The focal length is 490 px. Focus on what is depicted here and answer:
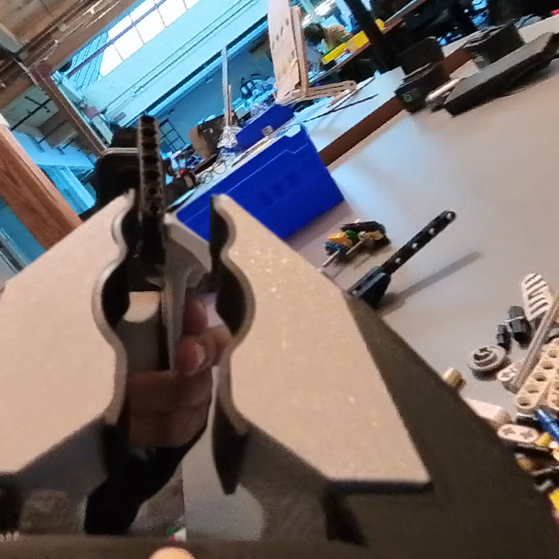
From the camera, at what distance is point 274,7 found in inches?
58.74

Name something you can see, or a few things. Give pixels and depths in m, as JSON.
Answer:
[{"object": "black perforated plastic beam", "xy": [148, 162], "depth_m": 0.159}]

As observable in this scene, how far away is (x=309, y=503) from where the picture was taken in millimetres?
67

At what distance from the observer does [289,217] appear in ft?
2.298

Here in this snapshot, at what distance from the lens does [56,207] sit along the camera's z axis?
1.918 m

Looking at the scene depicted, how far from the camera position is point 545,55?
0.619 meters

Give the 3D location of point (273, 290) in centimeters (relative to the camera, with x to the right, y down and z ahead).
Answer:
(-0.3, 0.1, 9.7)

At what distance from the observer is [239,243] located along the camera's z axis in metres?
0.109

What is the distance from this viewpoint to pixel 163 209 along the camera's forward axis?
0.152m

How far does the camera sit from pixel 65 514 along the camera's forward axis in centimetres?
5.8
